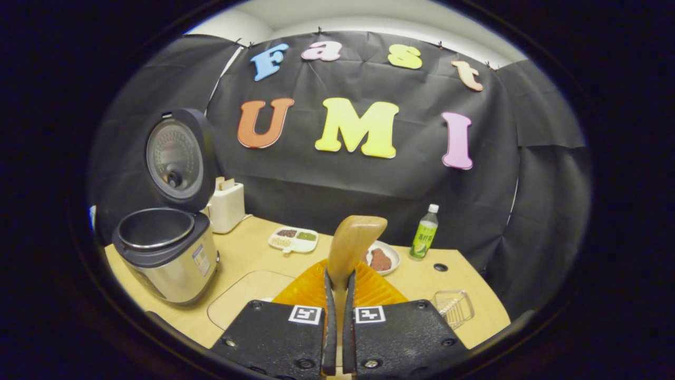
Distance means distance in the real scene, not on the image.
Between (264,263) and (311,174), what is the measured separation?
1.477 ft

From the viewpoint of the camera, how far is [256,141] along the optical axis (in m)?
0.701

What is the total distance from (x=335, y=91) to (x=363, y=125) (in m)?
0.240

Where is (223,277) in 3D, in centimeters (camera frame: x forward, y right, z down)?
(27.7, -25.9, 21.9)

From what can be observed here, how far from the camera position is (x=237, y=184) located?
0.599 meters

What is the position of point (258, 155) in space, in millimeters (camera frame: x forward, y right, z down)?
(711, -363, -203)

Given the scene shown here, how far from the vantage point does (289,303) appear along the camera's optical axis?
73 millimetres

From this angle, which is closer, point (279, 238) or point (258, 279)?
point (258, 279)

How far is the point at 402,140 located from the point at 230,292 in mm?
796

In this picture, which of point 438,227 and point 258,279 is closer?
point 258,279

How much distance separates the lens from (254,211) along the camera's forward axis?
2.489 ft

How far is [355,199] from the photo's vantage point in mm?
691

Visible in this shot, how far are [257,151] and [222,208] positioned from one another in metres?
0.379

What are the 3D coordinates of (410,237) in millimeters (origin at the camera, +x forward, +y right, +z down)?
(687, 335, 226)

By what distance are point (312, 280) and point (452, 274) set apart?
495 millimetres

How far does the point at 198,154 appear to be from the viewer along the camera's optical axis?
0.712ft

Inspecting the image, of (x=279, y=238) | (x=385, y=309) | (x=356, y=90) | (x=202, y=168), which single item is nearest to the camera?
(x=385, y=309)

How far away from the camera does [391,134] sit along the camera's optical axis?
0.639 meters

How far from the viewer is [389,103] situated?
2.034ft

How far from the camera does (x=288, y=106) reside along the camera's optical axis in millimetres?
667

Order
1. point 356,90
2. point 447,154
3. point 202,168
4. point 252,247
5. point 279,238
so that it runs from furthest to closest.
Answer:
point 356,90
point 447,154
point 279,238
point 252,247
point 202,168

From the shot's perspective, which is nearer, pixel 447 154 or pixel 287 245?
pixel 287 245

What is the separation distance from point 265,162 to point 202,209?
1.613 feet
